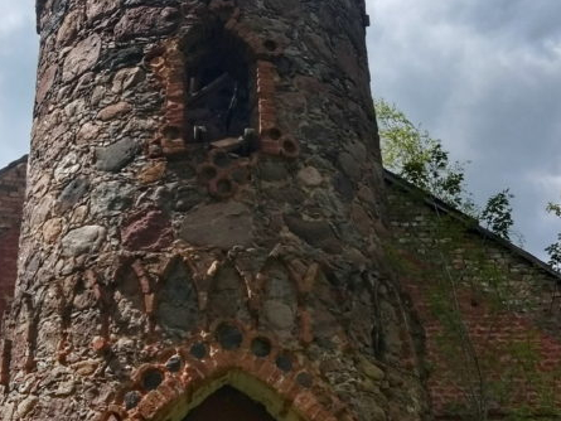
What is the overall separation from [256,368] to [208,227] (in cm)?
109

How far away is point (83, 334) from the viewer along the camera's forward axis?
17.6 feet

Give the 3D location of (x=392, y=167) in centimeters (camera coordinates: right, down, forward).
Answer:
(176, -69, 1255)

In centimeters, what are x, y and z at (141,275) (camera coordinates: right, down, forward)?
(-96, 45, 542)

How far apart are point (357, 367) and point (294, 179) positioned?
58.8 inches

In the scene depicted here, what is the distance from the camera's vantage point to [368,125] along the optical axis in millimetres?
7032

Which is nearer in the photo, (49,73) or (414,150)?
(49,73)

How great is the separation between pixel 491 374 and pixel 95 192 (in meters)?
4.63

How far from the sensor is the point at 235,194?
578cm

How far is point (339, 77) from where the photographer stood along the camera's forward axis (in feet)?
22.7

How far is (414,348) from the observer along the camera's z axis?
238 inches

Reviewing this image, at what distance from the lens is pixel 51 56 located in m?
7.08

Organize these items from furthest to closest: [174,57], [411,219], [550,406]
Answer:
[411,219], [550,406], [174,57]

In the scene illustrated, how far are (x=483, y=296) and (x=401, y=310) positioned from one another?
11.7 ft

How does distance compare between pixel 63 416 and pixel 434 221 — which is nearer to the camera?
pixel 63 416

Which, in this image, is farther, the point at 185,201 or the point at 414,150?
the point at 414,150

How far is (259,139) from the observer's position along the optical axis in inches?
241

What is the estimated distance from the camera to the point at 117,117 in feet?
20.3

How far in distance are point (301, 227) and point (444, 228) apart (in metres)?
2.44

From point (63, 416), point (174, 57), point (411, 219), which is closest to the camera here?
point (63, 416)

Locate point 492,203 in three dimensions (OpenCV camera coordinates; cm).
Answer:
(206, -7, 782)

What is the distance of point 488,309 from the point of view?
30.9 ft

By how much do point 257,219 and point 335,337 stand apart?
1.00 metres
